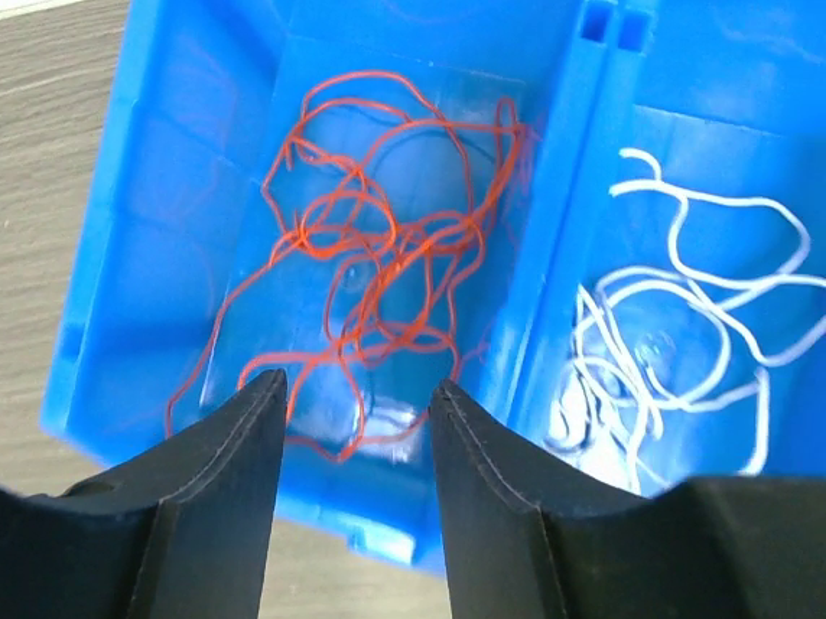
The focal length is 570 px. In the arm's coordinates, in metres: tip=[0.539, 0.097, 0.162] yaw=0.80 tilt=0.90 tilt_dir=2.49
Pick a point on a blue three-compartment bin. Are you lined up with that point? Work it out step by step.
Blue three-compartment bin: pixel (692, 68)
Going straight down, the gripper lands at: (399, 361)
Offset right in the image ≈ 0.118 m
Offset up in the image ≈ 0.119 m
Image right, in the arm's axes = (cos(yaw), sin(yaw)) = (cos(0.80), sin(0.80)) = (0.697, 0.717)
Image up, in the arm's axes = (-sin(yaw), cos(yaw)) = (-0.717, 0.697)
Move = offset right * image right + offset up * image up = 0.118 * (0.697, 0.717) + 0.119 * (-0.717, 0.697) = (-0.003, 0.168) m
New position = tip + move = (0.539, 0.097) + (-0.003, 0.168) = (0.536, 0.265) m
Length of the move = sqrt((-0.003)^2 + 0.168^2) = 0.168 m
Lined up (within 0.02 m)? 0.168 >= 0.02, so no
